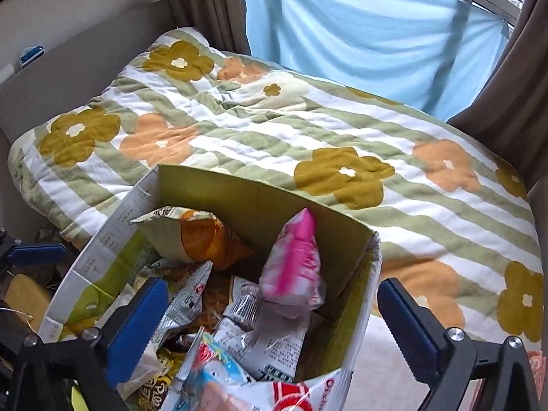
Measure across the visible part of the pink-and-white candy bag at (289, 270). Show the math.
True span ≈ 8.0 cm
Endpoints: (283, 226), (296, 317)
Apparent span = √((296 − 283)² + (317 − 226)²) = 92 px
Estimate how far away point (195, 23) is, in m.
1.056
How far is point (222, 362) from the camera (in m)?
0.150
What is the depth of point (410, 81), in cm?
101.1
